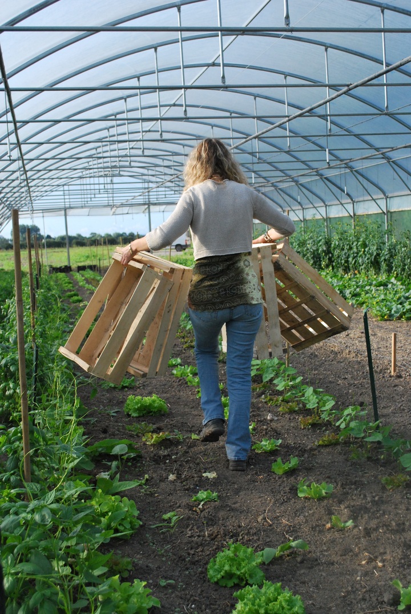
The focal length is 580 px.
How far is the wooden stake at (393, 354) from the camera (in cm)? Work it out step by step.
Opposite edges: (393, 332), (393, 376)
Real size ≈ 36.9 cm
Size in the image = 376 − 332 = 44 px
Depth = focal length × real size ÷ size in the image = 580 × 36.9 ÷ 44 = 486.4 cm
